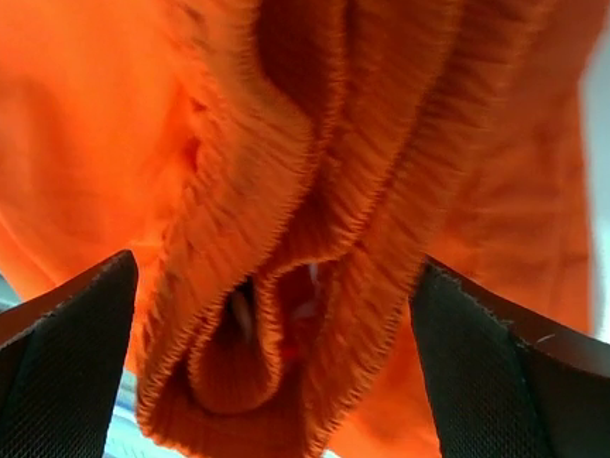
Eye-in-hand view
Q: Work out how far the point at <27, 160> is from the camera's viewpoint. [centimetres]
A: 23.5
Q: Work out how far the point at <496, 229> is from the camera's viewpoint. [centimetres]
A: 16.2
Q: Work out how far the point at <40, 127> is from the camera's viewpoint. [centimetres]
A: 22.9
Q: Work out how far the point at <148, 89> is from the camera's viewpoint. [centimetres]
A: 19.0
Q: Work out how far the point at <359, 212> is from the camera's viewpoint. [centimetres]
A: 13.8
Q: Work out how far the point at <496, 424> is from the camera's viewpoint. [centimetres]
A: 9.7
